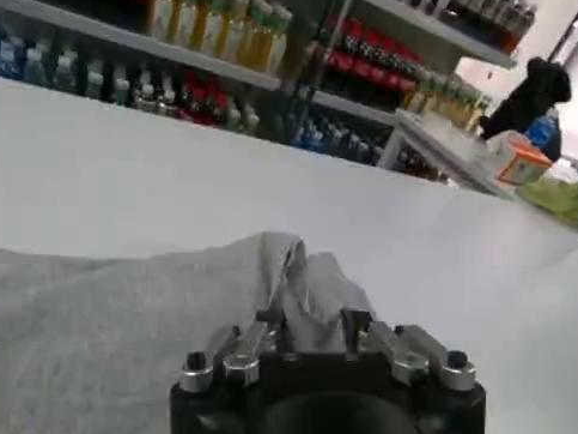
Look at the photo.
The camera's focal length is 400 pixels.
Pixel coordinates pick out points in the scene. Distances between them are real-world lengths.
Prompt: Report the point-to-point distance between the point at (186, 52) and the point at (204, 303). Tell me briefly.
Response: ~1.078 m

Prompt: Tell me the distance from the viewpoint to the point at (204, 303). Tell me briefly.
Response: Roughly 0.267 m from the viewpoint.

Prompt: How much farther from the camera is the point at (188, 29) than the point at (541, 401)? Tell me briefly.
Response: Something like 0.824 m.

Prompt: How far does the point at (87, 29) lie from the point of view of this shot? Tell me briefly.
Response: Maybe 1.059 m.

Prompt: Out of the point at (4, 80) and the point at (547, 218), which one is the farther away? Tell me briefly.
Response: It's the point at (547, 218).

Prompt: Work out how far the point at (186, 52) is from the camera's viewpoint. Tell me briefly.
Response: About 1.165 m from the camera.

